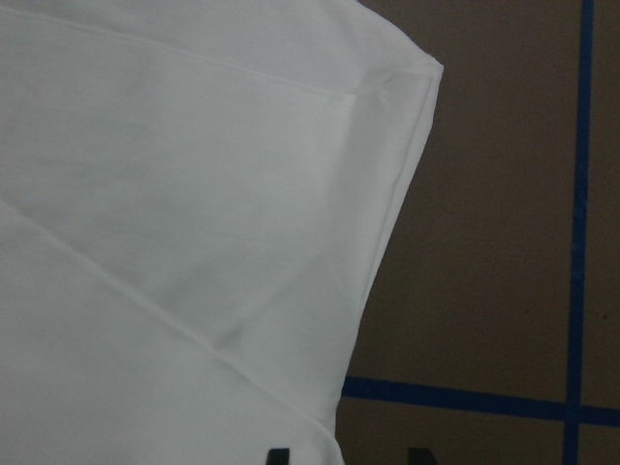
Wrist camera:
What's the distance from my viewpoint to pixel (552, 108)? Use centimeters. 28.0 cm
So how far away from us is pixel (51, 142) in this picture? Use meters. 0.197 m
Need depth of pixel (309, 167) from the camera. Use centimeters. 22.6 cm
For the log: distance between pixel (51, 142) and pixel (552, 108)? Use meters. 0.280 m
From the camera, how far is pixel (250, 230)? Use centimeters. 21.4 cm
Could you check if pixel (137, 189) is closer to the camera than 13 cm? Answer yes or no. no
